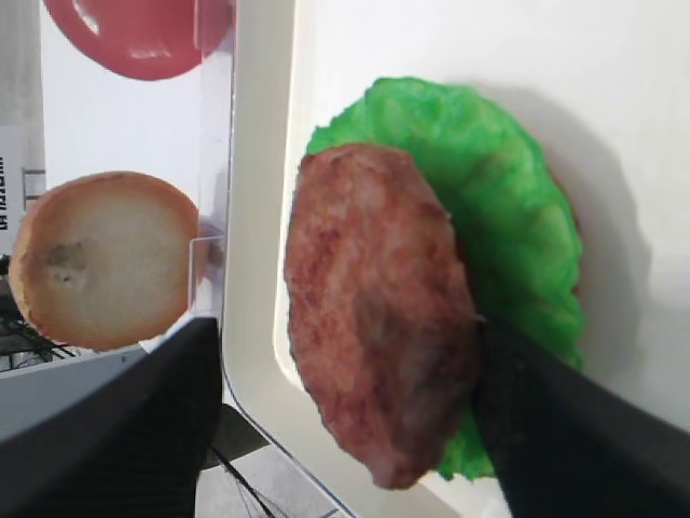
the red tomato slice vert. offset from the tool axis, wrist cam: 2.6 inches up
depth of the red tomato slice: 9.5 inches
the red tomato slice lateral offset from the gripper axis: 3.7 inches to the left
